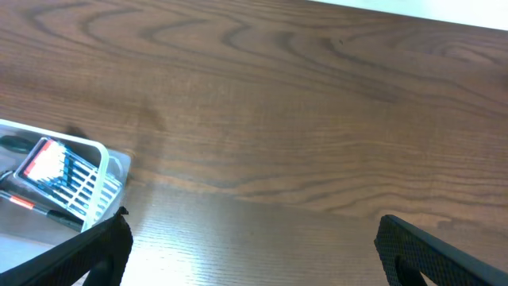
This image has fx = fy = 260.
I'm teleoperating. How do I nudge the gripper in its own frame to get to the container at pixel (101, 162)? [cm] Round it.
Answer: It's 18 centimetres left, 8 centimetres down and 20 centimetres forward in the gripper's frame.
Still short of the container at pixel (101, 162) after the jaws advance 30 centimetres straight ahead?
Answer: no
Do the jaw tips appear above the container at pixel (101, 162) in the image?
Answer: No.
